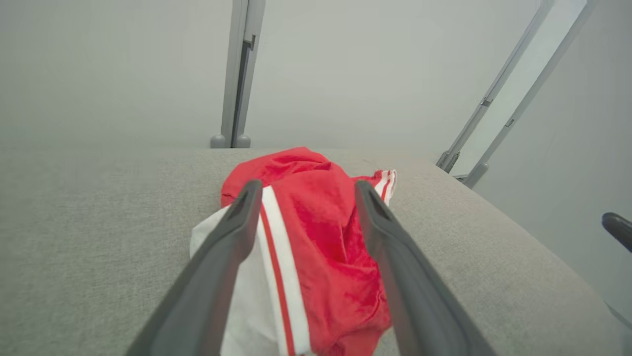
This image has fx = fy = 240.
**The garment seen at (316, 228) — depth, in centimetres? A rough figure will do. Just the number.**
17

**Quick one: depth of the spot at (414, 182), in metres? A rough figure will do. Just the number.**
0.45

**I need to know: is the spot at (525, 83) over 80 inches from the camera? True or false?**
false

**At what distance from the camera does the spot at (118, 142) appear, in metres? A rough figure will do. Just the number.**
0.55

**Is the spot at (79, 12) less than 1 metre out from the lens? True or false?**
true

